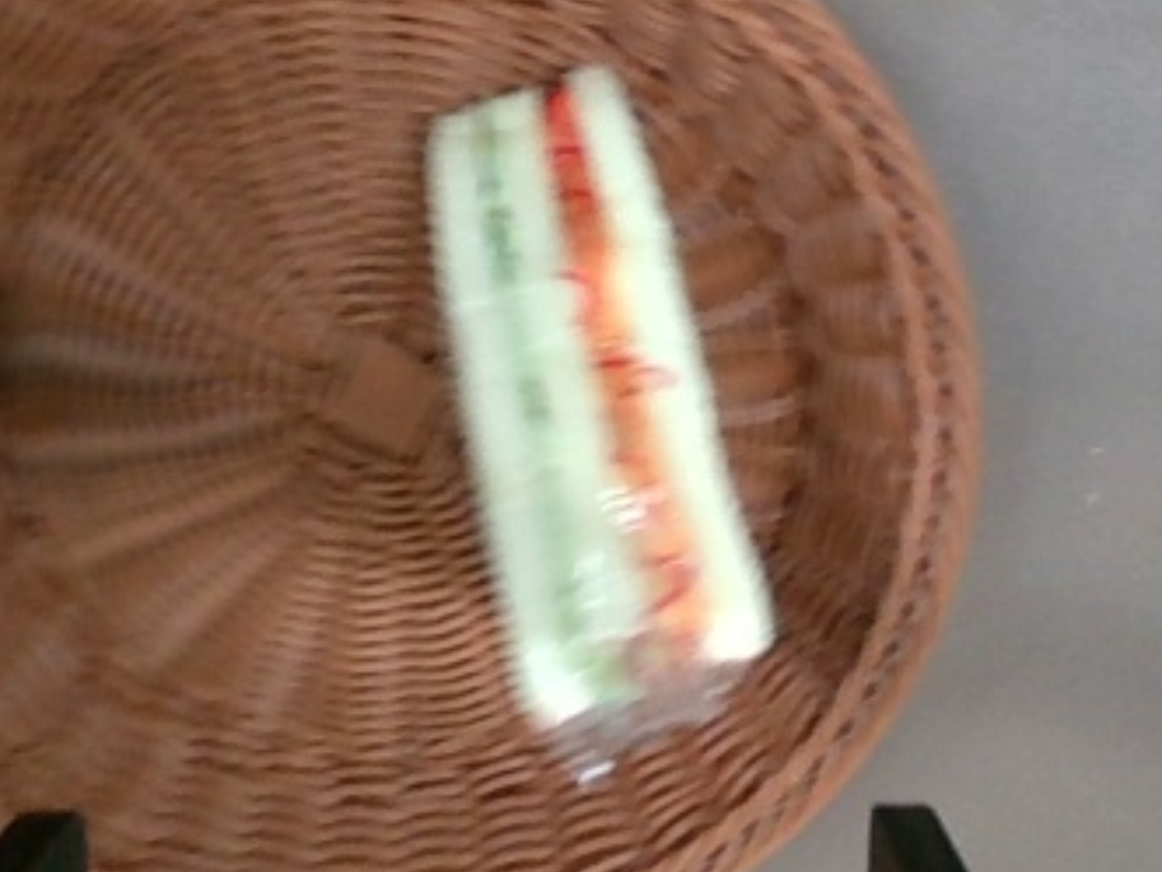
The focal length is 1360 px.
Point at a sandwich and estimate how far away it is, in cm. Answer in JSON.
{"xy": [593, 425], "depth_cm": 27.8}
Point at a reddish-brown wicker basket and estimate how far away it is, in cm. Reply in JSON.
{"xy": [68, 443], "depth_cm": 36.0}
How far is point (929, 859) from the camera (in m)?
0.13
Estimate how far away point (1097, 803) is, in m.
0.40
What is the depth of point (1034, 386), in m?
0.37
